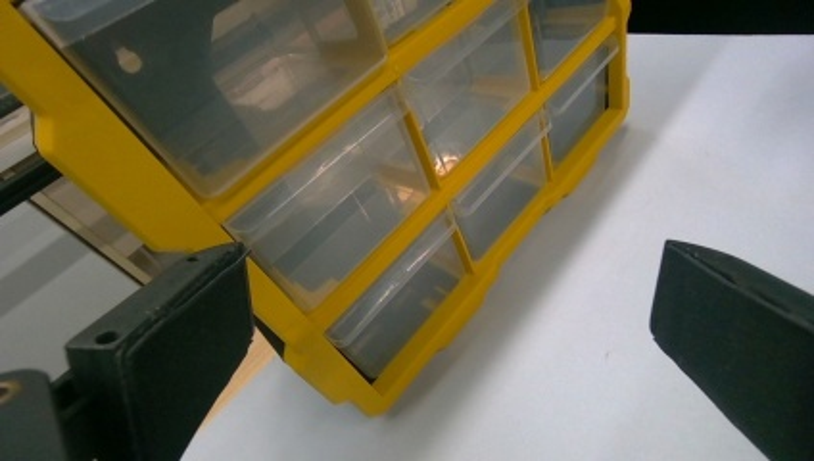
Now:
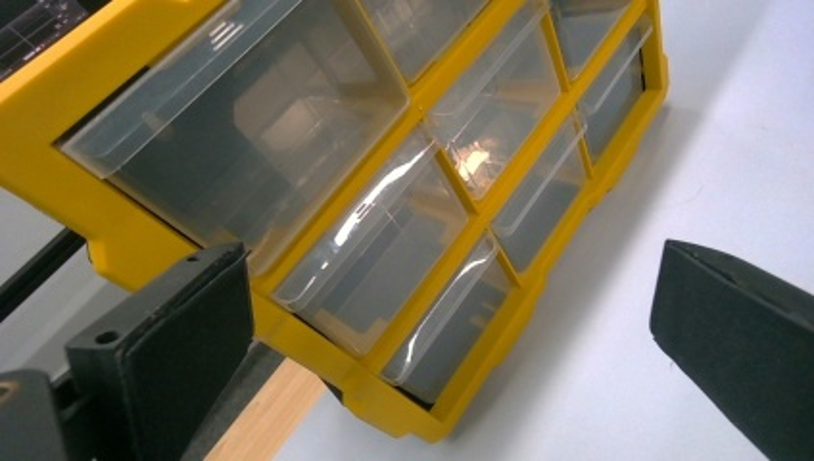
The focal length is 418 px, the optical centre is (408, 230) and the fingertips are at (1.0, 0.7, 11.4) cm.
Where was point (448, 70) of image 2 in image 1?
[426, 40]
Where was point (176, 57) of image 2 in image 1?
out of view
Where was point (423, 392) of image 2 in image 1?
[366, 365]
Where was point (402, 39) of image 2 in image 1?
[388, 14]
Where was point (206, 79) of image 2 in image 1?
out of view
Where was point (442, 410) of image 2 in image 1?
[383, 385]
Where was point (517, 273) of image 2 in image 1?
[472, 260]
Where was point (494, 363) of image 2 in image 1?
[439, 346]
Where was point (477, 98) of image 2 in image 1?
[451, 77]
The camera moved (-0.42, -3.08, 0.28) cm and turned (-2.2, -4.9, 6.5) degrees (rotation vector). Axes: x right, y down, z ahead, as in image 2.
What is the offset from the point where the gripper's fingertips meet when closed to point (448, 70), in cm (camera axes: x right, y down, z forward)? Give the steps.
In image 1: (426, 40)
Lens distortion: small
Without the rotation = (426, 40) rotated by (2.2, 4.9, -6.5) degrees = (439, 16)
Disparity in y = 16 − 70 = -54 px
Pixels from centre = 16 − 230 = -214 px
Depth = (focal length × move down − pixels from centre × move ahead) / disparity = (418 × (-3.08) − (-214) × 0.28) / (-54) = (-1287.44 − (-59.92)) / (-54) = -1227.52 / (-54) = 22.7 cm
Right of the camera = (x − centre x) × depth / focal length = (448 − 408) × 22.7 / 418 = 2.2 cm
Down from the camera = (y − centre y) × depth / focal length = (70 − 230) × 22.7 / 418 = -8.7 cm
Offset = (right, down, depth) − fingertips = (2.2, -8.7, 22.7) − (1.0, 0.7, 11.4) = (1.2, -9.4, 11.3) cm
If I closed now, would that point be between the fingertips? no
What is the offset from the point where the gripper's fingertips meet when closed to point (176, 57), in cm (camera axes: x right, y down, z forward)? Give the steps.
In image 1: out of view, so can't triangulate
Depth by eye ≈ 13.0 cm
Right of the camera = (x − centre x) × depth / focal length = (176 − 408) × 13.0 / 418 = -7.2 cm
Down from the camera = (y − centre y) × depth / focal length = (57 − 230) × 13.0 / 418 = -5.4 cm
Offset = (right, down, depth) − fingertips = (-7.2, -5.4, 13.0) − (1.0, 0.7, 11.4) = (-8.2, -6.1, 1.6) cm
If I closed now, would that point be between the fingertips? no
